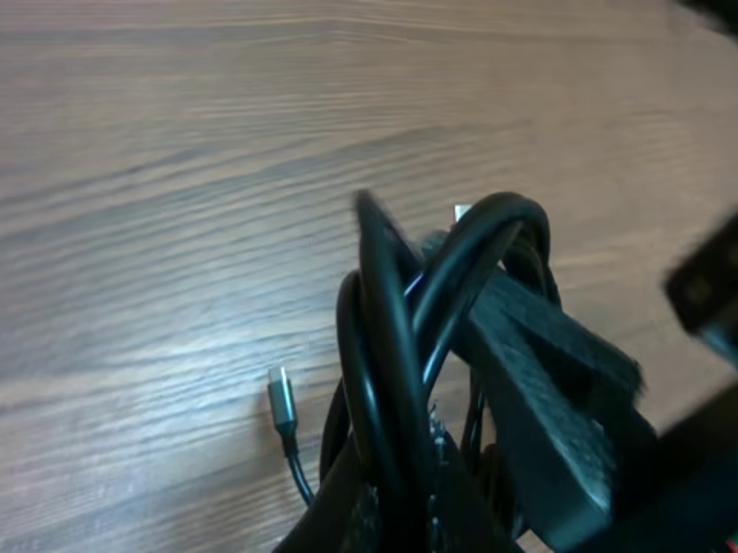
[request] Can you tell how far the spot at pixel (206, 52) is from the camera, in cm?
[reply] 35 centimetres
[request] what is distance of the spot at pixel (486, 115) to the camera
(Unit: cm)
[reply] 41 centimetres
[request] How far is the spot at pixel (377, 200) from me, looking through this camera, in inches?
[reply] 14 inches
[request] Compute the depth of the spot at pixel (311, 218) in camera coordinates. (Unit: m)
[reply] 0.33 metres
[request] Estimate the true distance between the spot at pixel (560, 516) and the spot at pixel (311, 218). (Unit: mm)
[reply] 260 millimetres
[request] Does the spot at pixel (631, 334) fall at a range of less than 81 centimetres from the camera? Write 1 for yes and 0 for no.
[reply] 1
